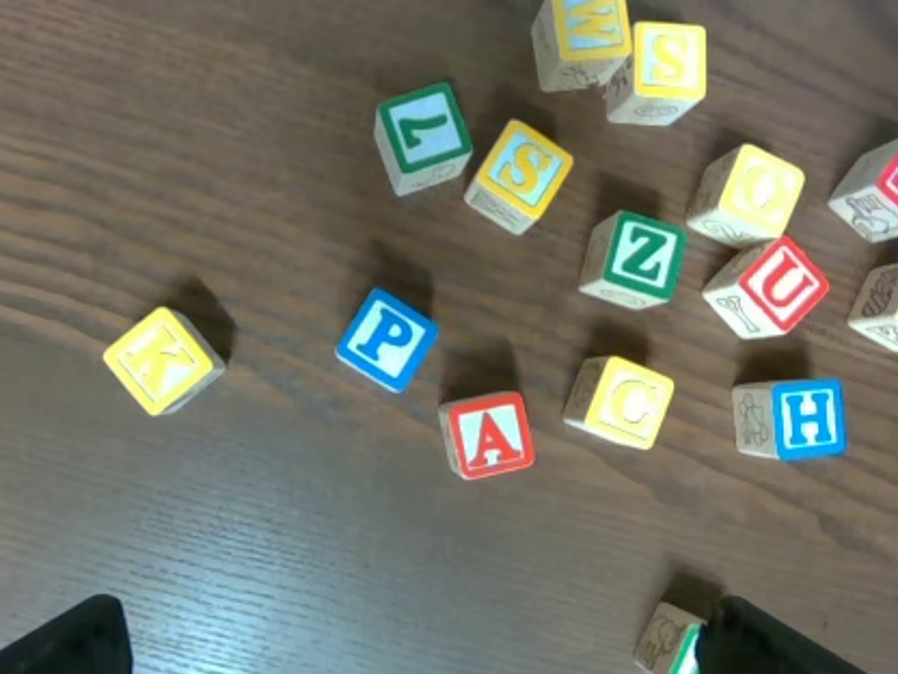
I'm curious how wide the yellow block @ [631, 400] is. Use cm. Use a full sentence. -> The breadth of the yellow block @ [631, 400] is about 2.9 cm.
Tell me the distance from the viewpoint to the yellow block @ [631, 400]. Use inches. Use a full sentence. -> The yellow block @ [631, 400] sits 10.9 in from the camera.
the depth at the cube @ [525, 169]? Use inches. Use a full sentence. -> Along the camera's viewing axis, the cube @ [525, 169] is 10.8 in out.
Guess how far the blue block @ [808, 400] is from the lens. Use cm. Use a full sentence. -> Relative to the camera, the blue block @ [808, 400] sits at a depth of 28.4 cm.
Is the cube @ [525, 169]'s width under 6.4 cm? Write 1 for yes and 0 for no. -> 1
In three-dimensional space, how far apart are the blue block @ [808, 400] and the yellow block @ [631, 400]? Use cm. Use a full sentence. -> The distance separating the blue block @ [808, 400] and the yellow block @ [631, 400] is roughly 7.5 cm.
